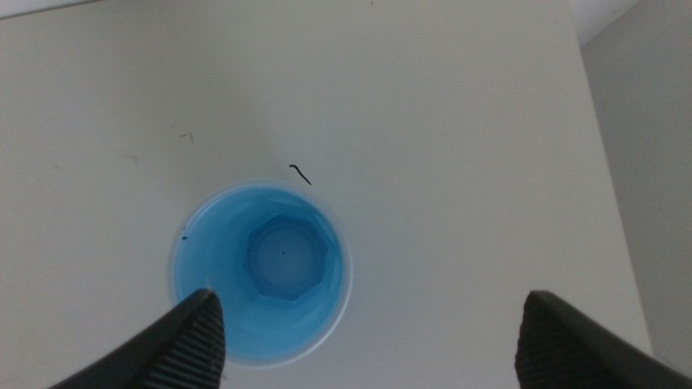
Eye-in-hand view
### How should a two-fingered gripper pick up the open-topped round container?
Gently pinch opposite sides

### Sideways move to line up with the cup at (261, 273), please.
left 56 mm

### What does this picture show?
An empty blue cup stands on a pale, lightly marked surface, seen from above with two dark gripper fingers at the bottom of the view.

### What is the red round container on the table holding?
The round container is blue rather than red, and it looks empty.

